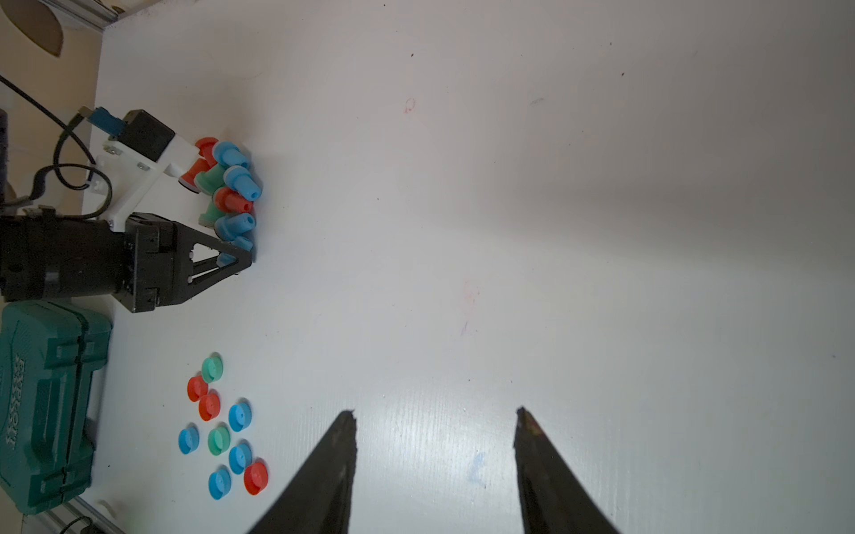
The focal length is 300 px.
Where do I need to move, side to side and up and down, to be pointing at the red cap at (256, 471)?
left 18.5 centimetres; down 23.0 centimetres
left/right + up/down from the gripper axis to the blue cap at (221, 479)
left 23.4 centimetres; down 25.4 centimetres
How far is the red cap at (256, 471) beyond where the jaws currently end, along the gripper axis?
12.1 centimetres
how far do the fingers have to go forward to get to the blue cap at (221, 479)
12.7 centimetres
